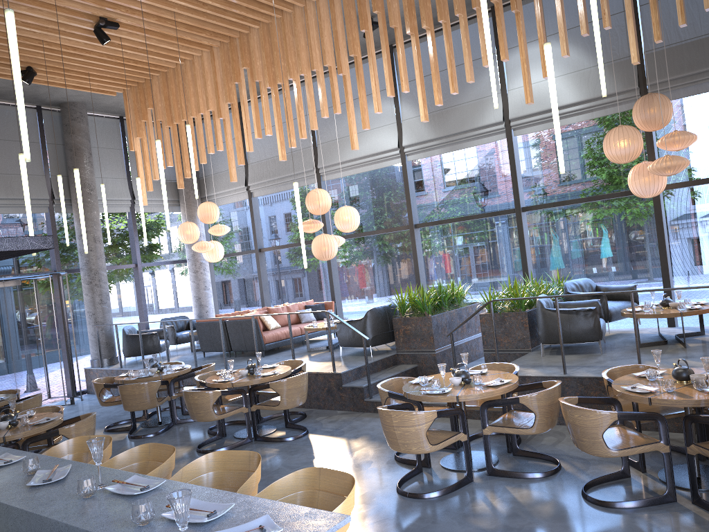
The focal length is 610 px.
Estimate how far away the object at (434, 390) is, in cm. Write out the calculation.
Opposite edges: (420, 391), (451, 390)
Actual size ≈ 27.5 cm
Size in the image = √((451 - 420)² + (391 - 390)²) = 31 px
Distance from the camera = focal length · actual size / size in the image = 610 · 27.5 / 31 = 541.1 cm
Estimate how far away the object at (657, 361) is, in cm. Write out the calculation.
Opposite edges: (657, 348), (657, 376)
Actual size ≈ 22.6 cm
Size in the image = 376 - 348 = 28 px
Distance from the camera = focal length · actual size / size in the image = 610 · 22.6 / 28 = 492.4 cm
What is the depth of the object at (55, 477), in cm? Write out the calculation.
Opposite edges: (26, 485), (71, 464)
Actual size ≈ 25.3 cm
Size in the image = √((71 - 26)² + (485 - 464)²) = 50 px
Distance from the camera = focal length · actual size / size in the image = 610 · 25.3 / 50 = 308.7 cm
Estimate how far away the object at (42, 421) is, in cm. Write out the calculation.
Opposite edges: (30, 425), (56, 416)
Actual size ≈ 28.5 cm
Size in the image = √((56 - 30)² + (425 - 416)²) = 28 px
Distance from the camera = focal length · actual size / size in the image = 610 · 28.5 / 28 = 620.9 cm
